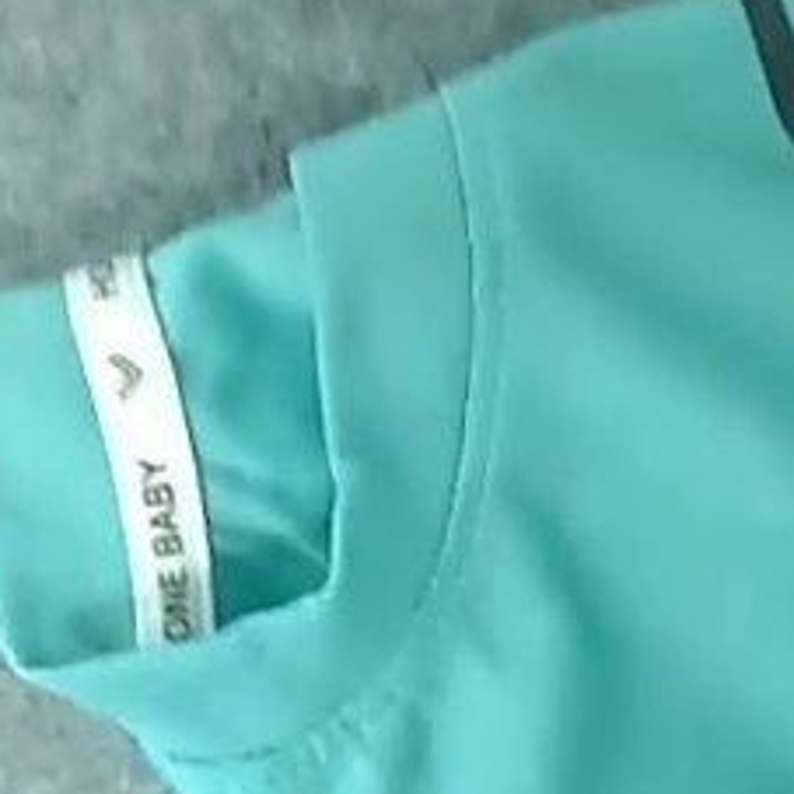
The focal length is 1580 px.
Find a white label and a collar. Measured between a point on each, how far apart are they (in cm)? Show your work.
White label: at (138, 452), depth ≈ 19.3 cm
Collar: at (344, 484), depth ≈ 19.5 cm
Difference across the image ≈ 2.5 cm
Depth difference = 19.5 - 19.3 = 0.2 cm
Straight-line distance = √(difference across the image² + depth difference²) = √(2.5² + 0.2²) = 2.5 cm
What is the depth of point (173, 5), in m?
0.203
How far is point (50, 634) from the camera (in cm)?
19.6
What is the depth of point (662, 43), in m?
0.195
